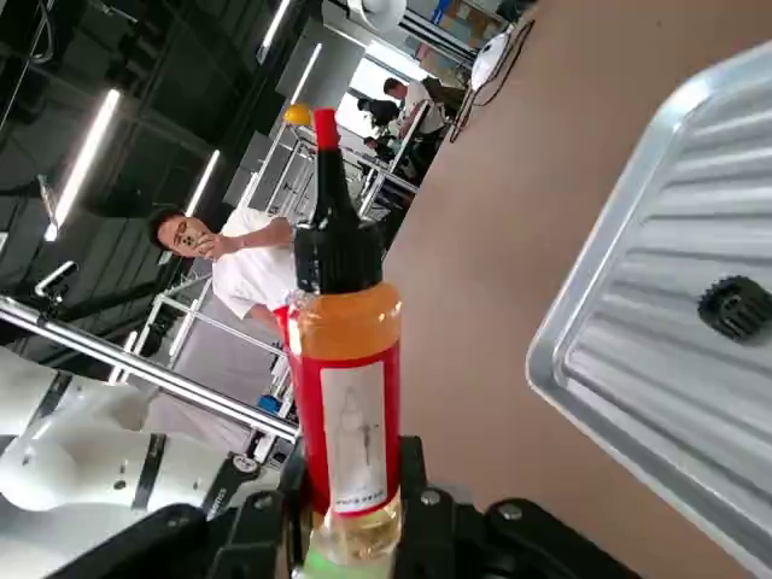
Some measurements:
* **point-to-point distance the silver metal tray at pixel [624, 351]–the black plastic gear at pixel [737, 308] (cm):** 6.6
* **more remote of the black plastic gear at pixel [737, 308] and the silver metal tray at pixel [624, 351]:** silver metal tray
